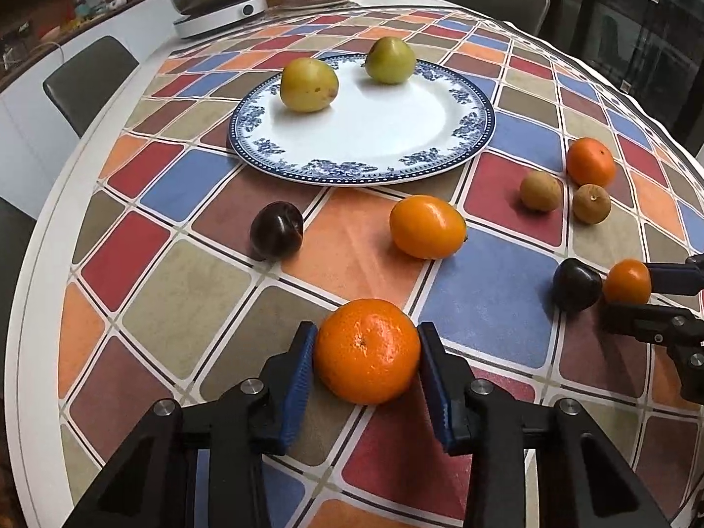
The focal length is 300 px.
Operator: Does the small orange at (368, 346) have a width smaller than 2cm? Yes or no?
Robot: No
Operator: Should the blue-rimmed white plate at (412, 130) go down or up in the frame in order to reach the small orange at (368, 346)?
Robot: down
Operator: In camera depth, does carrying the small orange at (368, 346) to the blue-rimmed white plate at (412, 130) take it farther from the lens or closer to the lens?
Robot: farther
